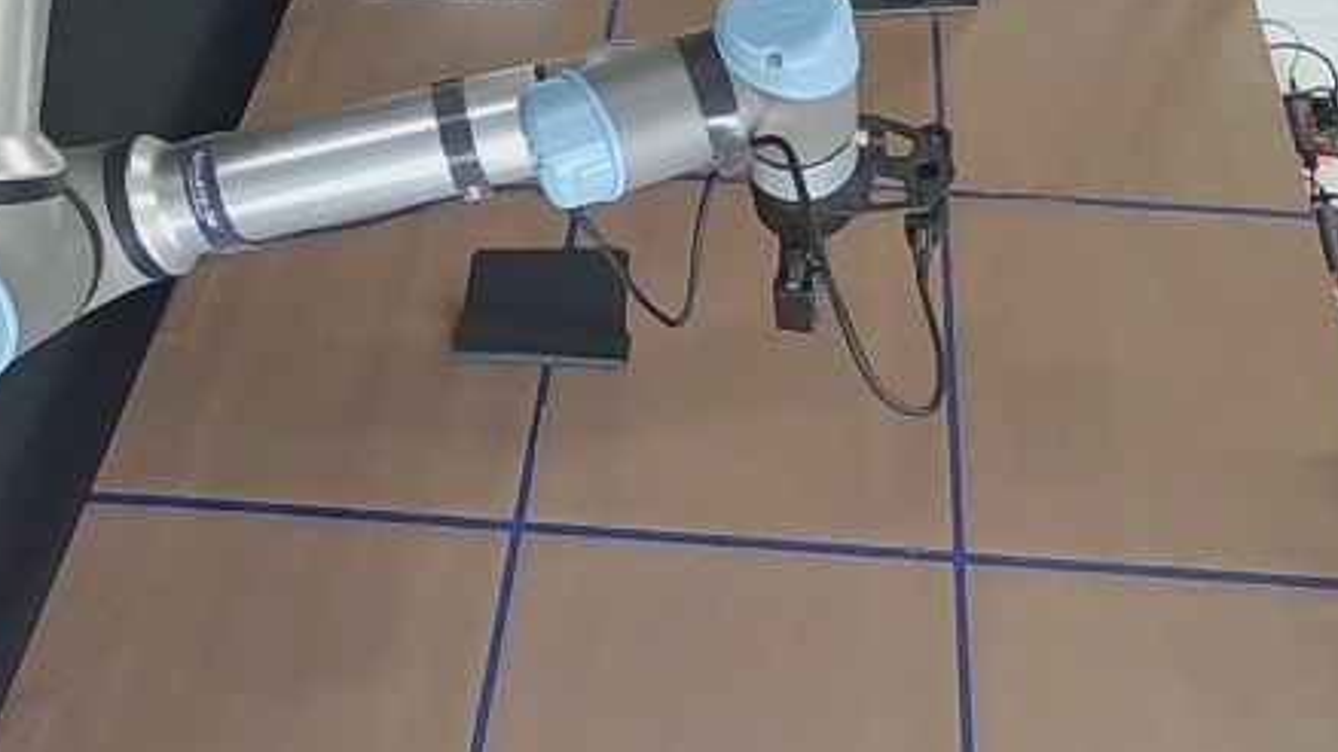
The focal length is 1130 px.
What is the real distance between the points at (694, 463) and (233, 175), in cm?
51.1
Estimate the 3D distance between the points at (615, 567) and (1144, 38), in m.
0.882
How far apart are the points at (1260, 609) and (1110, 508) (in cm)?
14.4
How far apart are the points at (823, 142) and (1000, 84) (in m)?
0.720
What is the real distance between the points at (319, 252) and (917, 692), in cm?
73.4
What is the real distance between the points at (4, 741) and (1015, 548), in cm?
86.3
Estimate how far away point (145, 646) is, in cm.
96.4
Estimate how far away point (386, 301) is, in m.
1.157
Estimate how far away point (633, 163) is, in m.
0.627
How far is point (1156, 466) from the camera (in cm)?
105.8
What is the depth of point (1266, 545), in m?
1.011
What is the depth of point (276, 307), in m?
1.152
